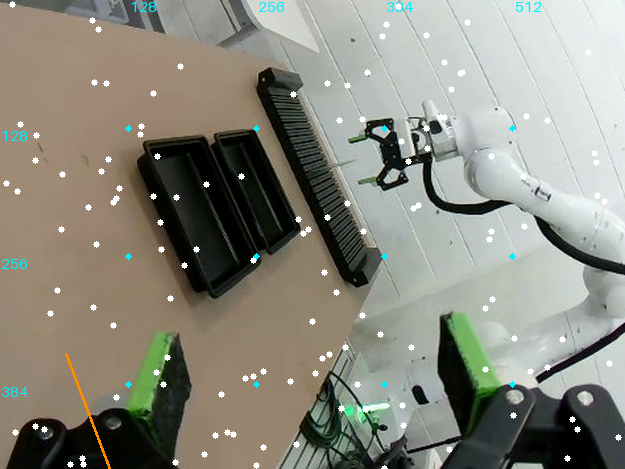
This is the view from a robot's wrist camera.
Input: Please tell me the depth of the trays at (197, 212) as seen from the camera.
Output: About 586 mm
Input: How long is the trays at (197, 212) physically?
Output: About 192 mm
